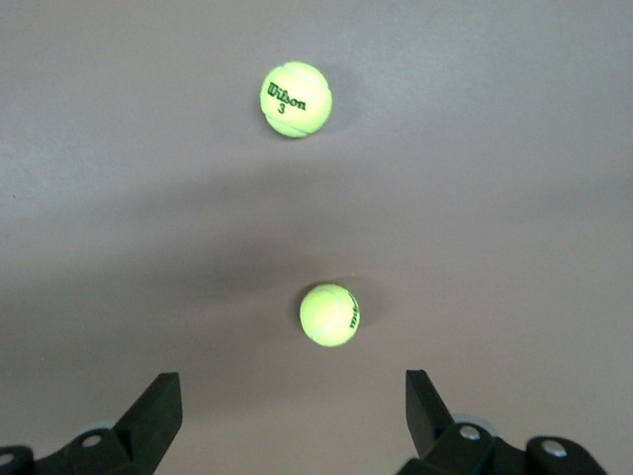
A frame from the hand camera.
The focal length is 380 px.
Is the fingertip distance to the tennis ball at pixel (295,96) shorter than 10 cm? no
